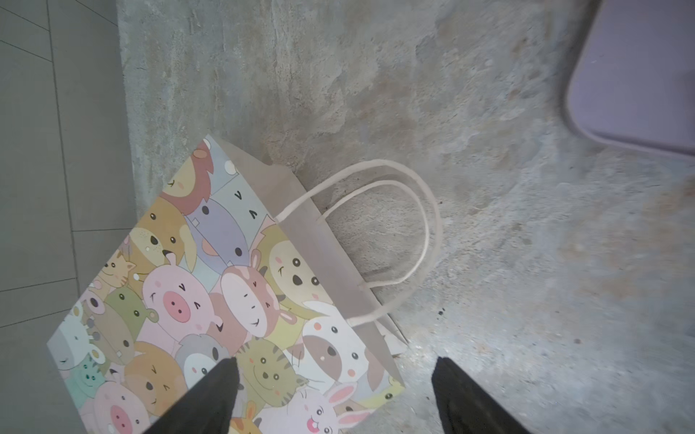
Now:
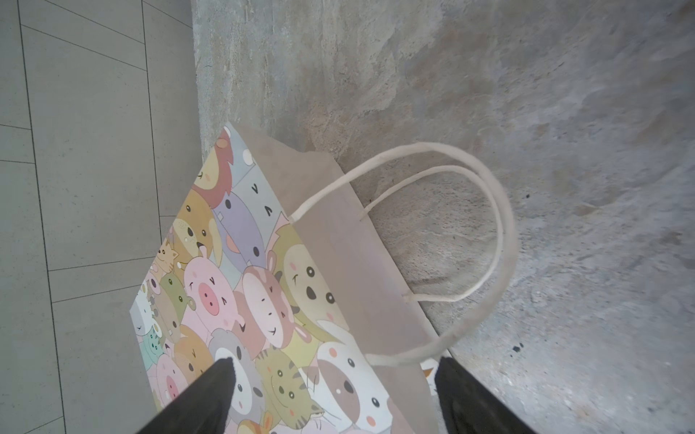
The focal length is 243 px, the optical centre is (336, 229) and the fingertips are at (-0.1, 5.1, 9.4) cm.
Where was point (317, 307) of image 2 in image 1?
[303, 291]
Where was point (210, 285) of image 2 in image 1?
[179, 292]
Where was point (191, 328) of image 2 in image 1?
[151, 342]
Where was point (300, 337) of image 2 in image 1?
[286, 321]
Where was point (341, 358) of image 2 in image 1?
[325, 328]
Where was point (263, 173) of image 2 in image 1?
[247, 182]
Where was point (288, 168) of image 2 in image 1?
[255, 178]
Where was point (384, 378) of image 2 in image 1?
[362, 334]
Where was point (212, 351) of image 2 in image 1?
[180, 360]
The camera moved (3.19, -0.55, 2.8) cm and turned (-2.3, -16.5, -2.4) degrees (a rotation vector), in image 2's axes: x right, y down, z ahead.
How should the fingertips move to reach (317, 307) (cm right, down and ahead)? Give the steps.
Same point in image 1: (303, 291)
Lens distortion: small
Without the rotation = (303, 291) rotated by (2.3, 16.5, 2.4) degrees = (371, 281)
Disparity in x = 371 - 317 = 54 px
Pixels from centre = 371 - 336 = 35 px
Depth = (focal length * move right - pixels from centre * move ahead) / disparity = (243 * 3.19 - 35 * 2.8) / 54 = (775.17 - 98) / 54 = 677.17 / 54 = 12.5 cm
Right of the camera ≈ -1.0 cm
Down from the camera ≈ 3.8 cm
From the fingertips = (right, down, depth) - fingertips = (-1.0, 3.8, 12.5) - (-0.1, 5.1, 9.4) = (-0.9, -1.3, 3.1) cm
Between the fingers? no
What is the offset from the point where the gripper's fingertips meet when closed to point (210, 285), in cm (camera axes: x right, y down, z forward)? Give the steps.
Same point in image 1: (179, 292)
Lens distortion: small
Without the rotation = (179, 292) rotated by (2.3, 16.5, 2.4) degrees = (264, 270)
Disparity in x = 264 - 210 = 54 px
Pixels from centre = 264 - 336 = -72 px
Depth = (focal length * move right - pixels from centre * move ahead) / disparity = (243 * 3.19 - (-72) * 2.8) / 54 = (775.17 - (-201.6)) / 54 = 976.77 / 54 = 18.1 cm
Right of the camera ≈ -9.4 cm
Down from the camera ≈ 3.9 cm
From the fingertips = (right, down, depth) - fingertips = (-9.4, 3.9, 18.1) - (-0.1, 5.1, 9.4) = (-9.3, -1.2, 8.7) cm
Between the fingers? no
